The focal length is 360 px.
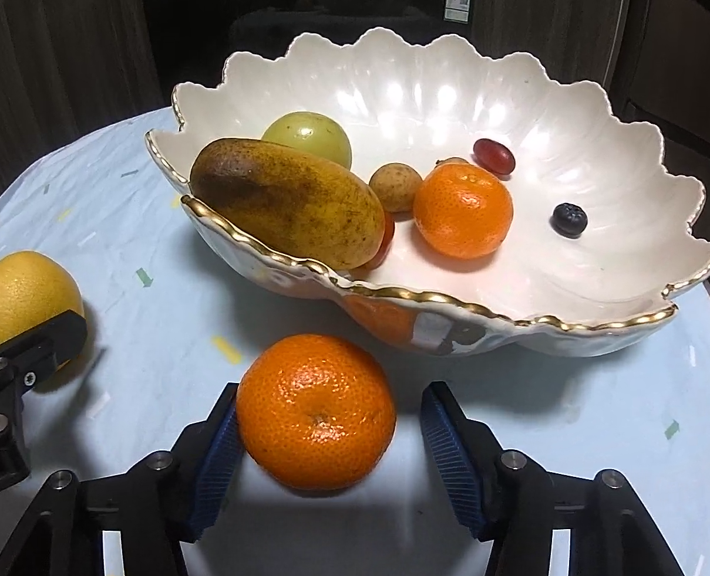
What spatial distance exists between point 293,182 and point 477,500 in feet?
0.300

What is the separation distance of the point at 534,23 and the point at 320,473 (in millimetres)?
741

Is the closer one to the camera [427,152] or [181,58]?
[427,152]

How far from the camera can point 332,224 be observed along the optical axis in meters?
0.105

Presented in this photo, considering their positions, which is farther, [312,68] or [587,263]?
[312,68]

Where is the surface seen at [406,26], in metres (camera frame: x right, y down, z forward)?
(0.095, -0.453, 0.503)

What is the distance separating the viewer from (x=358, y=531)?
0.095 m

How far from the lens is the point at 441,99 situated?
25.3cm

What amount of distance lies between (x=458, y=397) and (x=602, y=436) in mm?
66

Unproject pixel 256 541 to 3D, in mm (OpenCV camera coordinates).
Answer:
(-30, 80, 91)

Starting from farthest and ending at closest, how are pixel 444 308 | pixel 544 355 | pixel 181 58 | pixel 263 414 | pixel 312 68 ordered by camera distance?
pixel 181 58, pixel 312 68, pixel 544 355, pixel 263 414, pixel 444 308

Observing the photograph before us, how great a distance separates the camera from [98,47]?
392 millimetres

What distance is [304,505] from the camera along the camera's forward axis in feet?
0.329

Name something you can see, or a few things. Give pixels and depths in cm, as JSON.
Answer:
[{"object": "mango", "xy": [289, 208], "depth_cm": 9.5}, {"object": "loose orange mandarin", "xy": [316, 410], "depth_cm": 8.9}, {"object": "white scalloped bowl", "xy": [448, 297], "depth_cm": 6.6}]

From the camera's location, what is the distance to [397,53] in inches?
9.67

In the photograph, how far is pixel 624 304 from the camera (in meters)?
0.106

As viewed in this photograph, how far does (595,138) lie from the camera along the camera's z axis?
0.192 meters

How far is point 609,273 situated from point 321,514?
0.162 m
